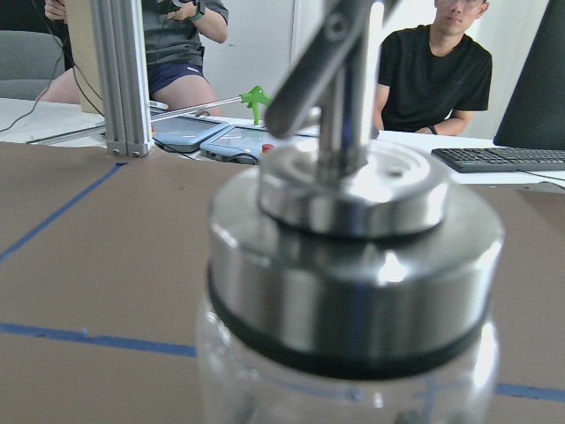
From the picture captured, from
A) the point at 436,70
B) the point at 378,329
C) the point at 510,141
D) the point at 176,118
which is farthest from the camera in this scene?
the point at 436,70

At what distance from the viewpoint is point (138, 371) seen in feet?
0.934

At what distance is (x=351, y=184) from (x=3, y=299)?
1.034ft

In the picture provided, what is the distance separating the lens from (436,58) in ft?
5.454

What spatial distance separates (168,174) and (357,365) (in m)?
0.479

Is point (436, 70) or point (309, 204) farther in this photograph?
point (436, 70)

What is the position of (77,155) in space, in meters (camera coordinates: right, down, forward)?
(-0.331, -0.089, 0.655)

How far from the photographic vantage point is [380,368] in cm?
19.5

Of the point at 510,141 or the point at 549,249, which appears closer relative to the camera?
the point at 549,249

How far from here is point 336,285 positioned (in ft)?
0.580

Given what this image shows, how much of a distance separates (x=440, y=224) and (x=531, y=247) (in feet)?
1.088

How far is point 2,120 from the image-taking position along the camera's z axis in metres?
1.158

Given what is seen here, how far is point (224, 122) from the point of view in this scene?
116.0 centimetres

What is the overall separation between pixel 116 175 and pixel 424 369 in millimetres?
510

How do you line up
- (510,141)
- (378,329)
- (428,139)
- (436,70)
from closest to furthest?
1. (378,329)
2. (510,141)
3. (428,139)
4. (436,70)

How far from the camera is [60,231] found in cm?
44.4

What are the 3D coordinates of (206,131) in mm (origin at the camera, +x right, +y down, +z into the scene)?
(-203, -209, 1073)

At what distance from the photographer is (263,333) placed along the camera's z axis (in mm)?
197

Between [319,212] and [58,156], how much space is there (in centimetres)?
59.5

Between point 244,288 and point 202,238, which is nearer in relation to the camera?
point 244,288

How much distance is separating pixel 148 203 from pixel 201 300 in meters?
0.207

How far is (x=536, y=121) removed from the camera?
2.306 feet

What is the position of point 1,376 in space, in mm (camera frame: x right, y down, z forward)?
(-190, 112, 273)
